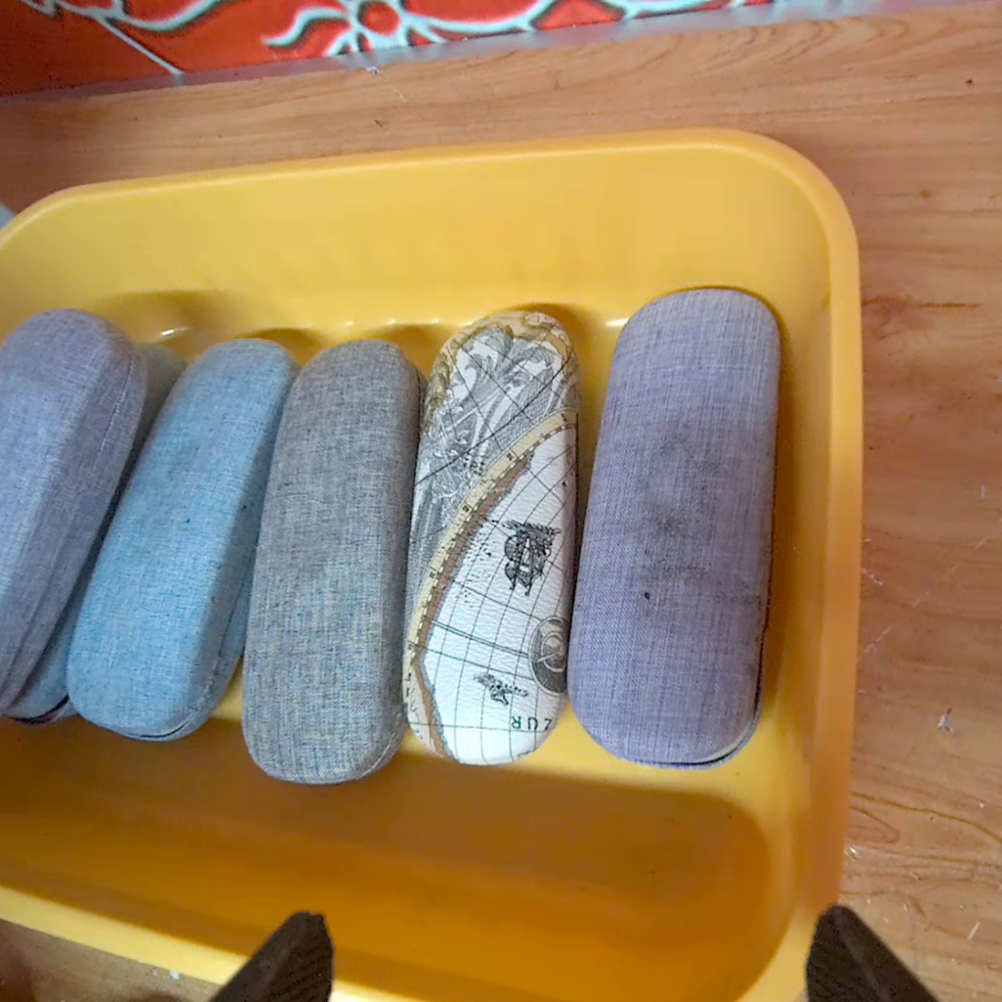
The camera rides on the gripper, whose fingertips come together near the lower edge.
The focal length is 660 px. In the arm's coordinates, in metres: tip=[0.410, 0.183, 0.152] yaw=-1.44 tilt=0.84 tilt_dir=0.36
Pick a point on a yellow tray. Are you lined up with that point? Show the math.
Yellow tray: pixel (568, 905)
Spot straight below the gripper: (675, 884)
Error right in the picture ~ -0.034 m
Error up in the picture ~ -0.007 m
Picture right, in the arm's axes = (cos(yaw), sin(yaw)) = (cos(-1.44), sin(-1.44)) = (0.130, -0.991)
Picture up, in the arm's axes = (-sin(yaw), cos(yaw)) = (0.991, 0.130)
Move = error right * picture right + error up * picture up = -0.034 * (0.130, -0.991) + (-0.007) * (0.991, 0.130) = (-0.011, 0.033) m
Target = tip + move = (0.410, 0.183) + (-0.011, 0.033) = (0.399, 0.216) m
Length of the move = sqrt((-0.011)**2 + 0.033**2) = 0.035 m
Lined up (within 0.02 m)? 0.035 >= 0.02, so no
